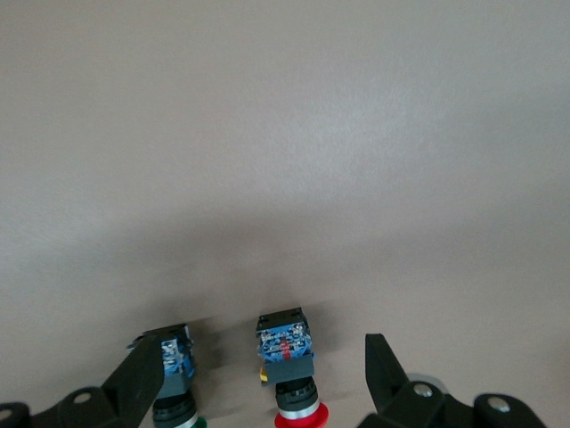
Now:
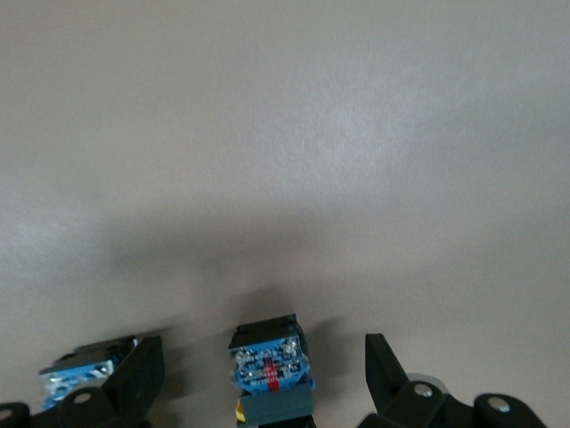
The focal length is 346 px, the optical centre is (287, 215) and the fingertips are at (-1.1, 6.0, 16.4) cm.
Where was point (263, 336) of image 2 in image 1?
[278, 323]
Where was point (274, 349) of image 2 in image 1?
[287, 331]
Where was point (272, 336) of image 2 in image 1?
[285, 322]
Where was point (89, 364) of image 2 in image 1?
[161, 341]
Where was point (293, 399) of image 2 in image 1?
[300, 365]
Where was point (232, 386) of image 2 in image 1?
[259, 356]
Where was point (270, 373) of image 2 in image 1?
[284, 347]
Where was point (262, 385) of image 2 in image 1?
[279, 356]
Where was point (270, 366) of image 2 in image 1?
[284, 343]
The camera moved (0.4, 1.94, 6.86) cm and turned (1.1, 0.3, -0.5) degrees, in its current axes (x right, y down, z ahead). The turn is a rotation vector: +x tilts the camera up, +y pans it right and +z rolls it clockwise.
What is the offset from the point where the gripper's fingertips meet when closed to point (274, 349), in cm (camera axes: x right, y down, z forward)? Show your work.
In image 1: (287, 331)
Lens distortion: small
Without the rotation = (287, 331) rotated by (-1.1, -0.3, 0.5) degrees = (284, 338)
Shift in y = 338 - 349 = -11 px
Pixels from centre = 338 - 215 = 123 px
Depth = (focal length * move down - pixels from centre * move ahead) / shift = (346 * 1.94 - 123 * 6.86) / (-11) = (671.24 - 843.78) / (-11) = -172.54 / (-11) = 15.7 cm
Right of the camera = (x - centre x) * depth / focal length = (274 - 287) * 15.7 / 346 = -0.6 cm
Down from the camera = (y - centre y) * depth / focal length = (349 - 215) * 15.7 / 346 = 6.1 cm
From the fingertips = (right, down, depth) - fingertips = (-0.6, 6.1, 15.7) - (-1.1, 6.0, 16.4) = (0.5, 0.1, -0.7) cm
If I closed now, would that point be between the fingertips? yes
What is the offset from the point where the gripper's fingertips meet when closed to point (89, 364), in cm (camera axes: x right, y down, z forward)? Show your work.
In image 1: (161, 341)
Lens distortion: small
Without the rotation = (161, 341) rotated by (-1.1, -0.3, 0.5) degrees = (157, 348)
Shift in x = 157 - 89 = 68 px
Pixels from centre = 157 - 287 = -130 px
Depth = (focal length * move right - pixels from centre * move ahead) / shift = (346 * 0.4 - (-130) * 6.86) / 68 = (138.4 - (-891.8)) / 68 = 1030.2 / 68 = 15.2 cm
Right of the camera = (x - centre x) * depth / focal length = (89 - 287) * 15.2 / 346 = -8.7 cm
Down from the camera = (y - centre y) * depth / focal length = (364 - 215) * 15.2 / 346 = 6.5 cm
From the fingertips = (right, down, depth) - fingertips = (-8.7, 6.5, 15.2) - (-1.1, 6.0, 16.4) = (-7.6, 0.5, -1.2) cm
If I closed now, would that point be between the fingertips? no
